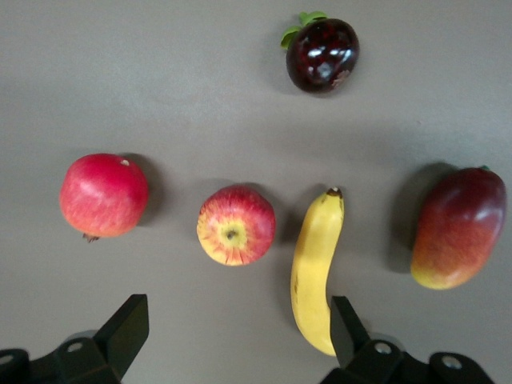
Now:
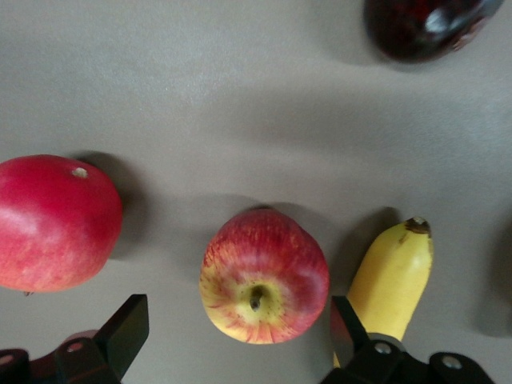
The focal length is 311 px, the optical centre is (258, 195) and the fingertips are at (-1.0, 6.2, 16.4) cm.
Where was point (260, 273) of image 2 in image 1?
[232, 216]
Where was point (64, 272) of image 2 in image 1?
[117, 220]
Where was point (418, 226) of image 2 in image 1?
[334, 192]
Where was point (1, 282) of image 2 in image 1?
[81, 226]
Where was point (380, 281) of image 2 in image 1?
[311, 227]
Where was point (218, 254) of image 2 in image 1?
[208, 206]
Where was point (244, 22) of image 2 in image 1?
[222, 71]
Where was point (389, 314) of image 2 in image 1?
[317, 248]
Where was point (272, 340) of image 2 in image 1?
[241, 260]
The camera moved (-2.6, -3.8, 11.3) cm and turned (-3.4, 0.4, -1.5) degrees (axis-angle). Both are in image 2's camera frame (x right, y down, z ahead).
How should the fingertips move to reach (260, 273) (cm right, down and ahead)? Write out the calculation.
Same point in image 1: (232, 216)
Lens distortion: small
With the camera's turn undone = (232, 216) rotated by (3.4, -0.4, 1.5) degrees = (230, 197)
Disparity in y = 197 - 273 = -76 px
Pixels from centre = 197 - 195 = 2 px
Depth = (focal length · move down - pixels from centre · move ahead) / disparity = (311 · (-3.8) - 2 · 11.3) / (-76) = (-1181.8 - 22.6) / (-76) = -1204.4 / (-76) = 15.8 cm
Right of the camera = (x - centre x) · depth / focal length = (260 - 258) · 15.8 / 311 = 0.1 cm
Down from the camera = (y - centre y) · depth / focal length = (273 - 195) · 15.8 / 311 = 4.0 cm
From the fingertips = (right, down, depth) - fingertips = (0.1, 4.0, 15.8) - (-1.0, 6.2, 16.4) = (1.1, -2.2, -0.6) cm
Between the fingers? no
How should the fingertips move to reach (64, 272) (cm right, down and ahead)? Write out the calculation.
Same point in image 1: (117, 220)
Lens distortion: small
With the camera's turn undone = (117, 220) rotated by (3.4, -0.4, 1.5) degrees = (114, 198)
Disparity in y = 198 - 272 = -74 px
Pixels from centre = 198 - 195 = 3 px
Depth = (focal length · move down - pixels from centre · move ahead) / disparity = (311 · (-3.8) - 3 · 11.3) / (-74) = (-1181.8 - 33.9) / (-74) = -1215.7 / (-74) = 16.4 cm
Right of the camera ≈ -10.4 cm
Down from the camera ≈ 4.1 cm
From the fingertips = (right, down, depth) - fingertips = (-10.4, 4.1, 16.4) - (-1.0, 6.2, 16.4) = (-9.4, -2.1, 0.0) cm
Between the fingers? no
